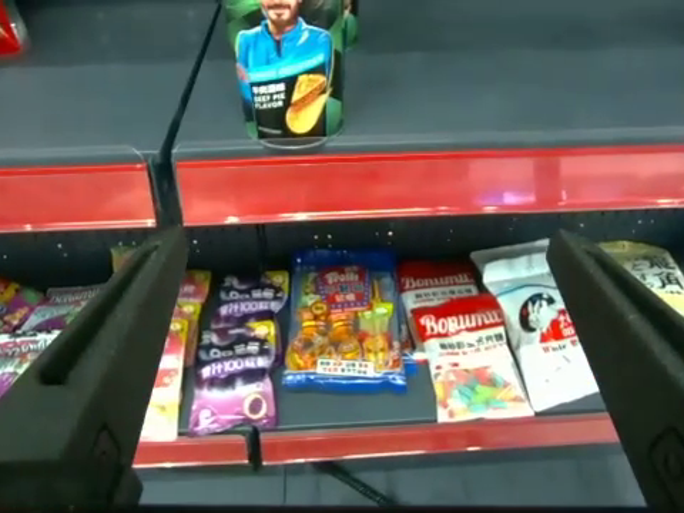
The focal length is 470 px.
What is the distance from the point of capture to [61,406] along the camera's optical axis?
71 mm

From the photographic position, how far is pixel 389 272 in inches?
28.93

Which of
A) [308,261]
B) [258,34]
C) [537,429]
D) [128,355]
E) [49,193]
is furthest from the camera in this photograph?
[308,261]

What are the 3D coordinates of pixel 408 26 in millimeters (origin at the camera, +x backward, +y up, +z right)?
(-433, 211, 61)

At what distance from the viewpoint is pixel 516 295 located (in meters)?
0.68

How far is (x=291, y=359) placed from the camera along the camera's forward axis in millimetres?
626

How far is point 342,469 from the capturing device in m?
0.94

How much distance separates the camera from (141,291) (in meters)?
0.10

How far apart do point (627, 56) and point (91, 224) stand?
0.43m

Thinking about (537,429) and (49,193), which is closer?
(49,193)

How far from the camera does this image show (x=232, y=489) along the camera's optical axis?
2.987ft

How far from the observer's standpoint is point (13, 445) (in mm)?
64

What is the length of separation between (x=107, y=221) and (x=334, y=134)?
15.5 cm

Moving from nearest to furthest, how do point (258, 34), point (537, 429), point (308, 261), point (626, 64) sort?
point (258, 34) → point (626, 64) → point (537, 429) → point (308, 261)

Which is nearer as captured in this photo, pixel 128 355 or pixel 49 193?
pixel 128 355

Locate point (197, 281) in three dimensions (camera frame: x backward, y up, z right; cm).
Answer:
(-74.0, -4.0, -22.8)

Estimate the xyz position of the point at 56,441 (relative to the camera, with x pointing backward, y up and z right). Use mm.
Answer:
(-65, -26, -40)

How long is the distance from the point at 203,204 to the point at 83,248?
0.56 metres

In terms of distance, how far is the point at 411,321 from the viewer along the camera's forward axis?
67.2cm

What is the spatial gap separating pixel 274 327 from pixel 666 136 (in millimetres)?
515

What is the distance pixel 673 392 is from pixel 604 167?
0.26 m

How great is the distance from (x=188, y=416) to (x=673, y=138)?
578 millimetres
